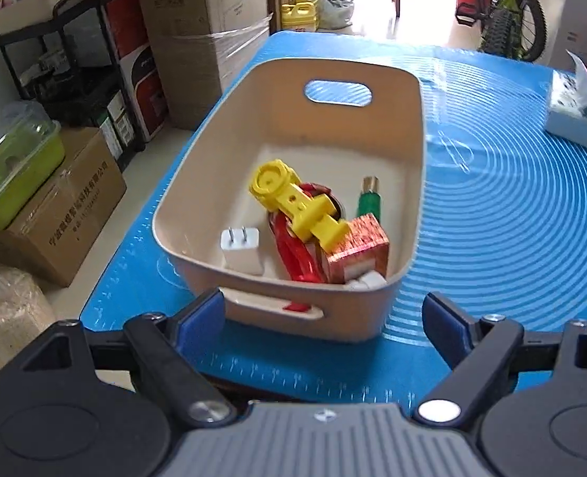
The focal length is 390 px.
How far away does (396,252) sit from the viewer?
0.38 meters

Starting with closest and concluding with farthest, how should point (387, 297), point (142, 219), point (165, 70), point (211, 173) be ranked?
1. point (387, 297)
2. point (211, 173)
3. point (142, 219)
4. point (165, 70)

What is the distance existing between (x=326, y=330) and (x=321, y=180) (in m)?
0.21

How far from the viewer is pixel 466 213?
0.43 meters

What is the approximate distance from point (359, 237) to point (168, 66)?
3.554 feet

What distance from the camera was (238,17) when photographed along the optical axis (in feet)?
3.60

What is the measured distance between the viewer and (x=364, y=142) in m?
0.49

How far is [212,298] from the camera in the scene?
12.7cm

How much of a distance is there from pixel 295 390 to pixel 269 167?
212mm

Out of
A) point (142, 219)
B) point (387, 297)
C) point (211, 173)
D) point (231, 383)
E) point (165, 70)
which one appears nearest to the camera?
point (387, 297)

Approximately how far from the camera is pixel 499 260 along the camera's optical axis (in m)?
0.38

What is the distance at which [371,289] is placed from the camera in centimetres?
24.4

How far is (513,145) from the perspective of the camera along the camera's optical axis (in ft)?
1.62

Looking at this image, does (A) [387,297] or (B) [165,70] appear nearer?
(A) [387,297]

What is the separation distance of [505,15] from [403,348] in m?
0.86

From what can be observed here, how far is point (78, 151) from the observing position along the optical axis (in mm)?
937

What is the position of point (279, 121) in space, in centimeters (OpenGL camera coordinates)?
(-2.0, 15.4, -50.3)

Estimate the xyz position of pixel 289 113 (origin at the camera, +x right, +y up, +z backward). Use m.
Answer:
(-0.006, 0.163, -0.496)

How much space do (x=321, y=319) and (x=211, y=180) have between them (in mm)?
183

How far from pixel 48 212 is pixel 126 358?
0.95 meters

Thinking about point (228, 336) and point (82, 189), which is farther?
point (82, 189)

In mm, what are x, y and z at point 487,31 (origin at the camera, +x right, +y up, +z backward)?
(457, 488, -750)

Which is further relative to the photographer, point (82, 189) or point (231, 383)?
point (82, 189)
